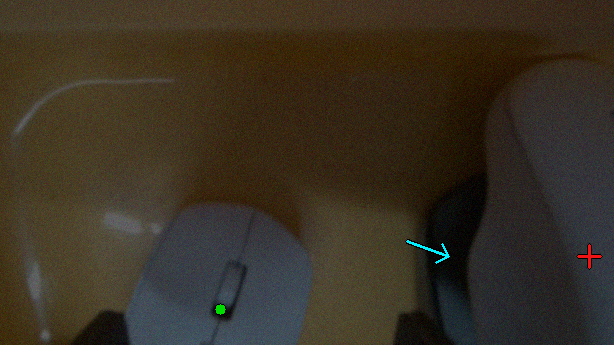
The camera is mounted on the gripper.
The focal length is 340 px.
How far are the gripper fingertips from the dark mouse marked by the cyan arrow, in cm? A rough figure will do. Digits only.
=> 6
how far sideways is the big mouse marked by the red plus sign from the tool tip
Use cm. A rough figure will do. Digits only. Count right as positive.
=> 7
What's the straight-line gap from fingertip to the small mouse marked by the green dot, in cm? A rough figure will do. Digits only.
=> 2
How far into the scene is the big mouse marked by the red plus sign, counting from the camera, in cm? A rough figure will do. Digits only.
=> 8
